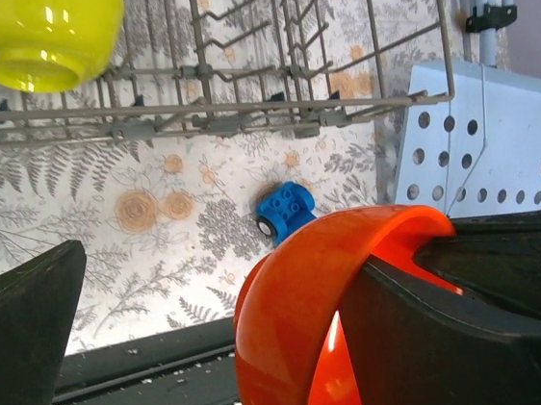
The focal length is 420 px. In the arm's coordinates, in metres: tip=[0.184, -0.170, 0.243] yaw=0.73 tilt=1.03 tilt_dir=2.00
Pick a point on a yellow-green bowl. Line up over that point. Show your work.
Yellow-green bowl: pixel (33, 9)
Spot straight below the gripper: (89, 234)
Offset right in the picture ~ -0.058 m
Offset up in the picture ~ 0.124 m
Picture right, in the arm's axes = (cos(yaw), sin(yaw)) = (cos(0.73), sin(0.73)) = (0.745, 0.667)
Picture up, in the arm's axes = (-sin(yaw), cos(yaw)) = (-0.667, 0.745)
Move = offset right * picture right + offset up * picture up = -0.058 * (0.745, 0.667) + 0.124 * (-0.667, 0.745) = (-0.126, 0.054) m
Target = tip + move = (0.184, -0.170) + (-0.126, 0.054) = (0.058, -0.116) m
Distance to move = sqrt((-0.126)**2 + 0.054**2) = 0.137 m
Lined up before moving (within 0.02 m)? 0.137 >= 0.02, so no
